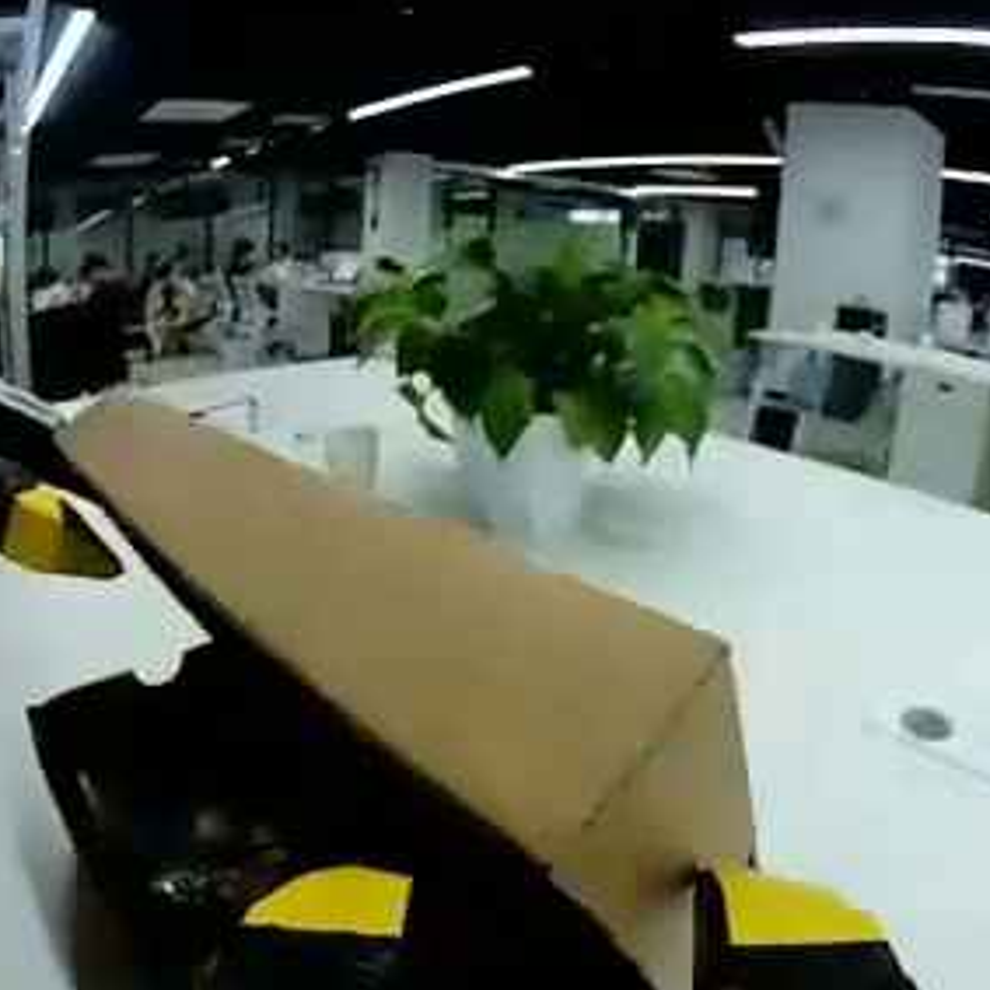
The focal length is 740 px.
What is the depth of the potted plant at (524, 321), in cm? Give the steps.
Real size: about 23.6 cm
Opposite edges: (477, 239), (604, 461)
Size in the image = sqrt((604 - 477)^2 + (461 - 239)^2) = 256 px
Depth = focal length * real size / size in the image = 740 * 23.6 / 256 = 68.2 cm
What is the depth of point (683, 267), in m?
5.61
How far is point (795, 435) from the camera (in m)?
4.21
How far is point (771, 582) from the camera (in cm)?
67.1
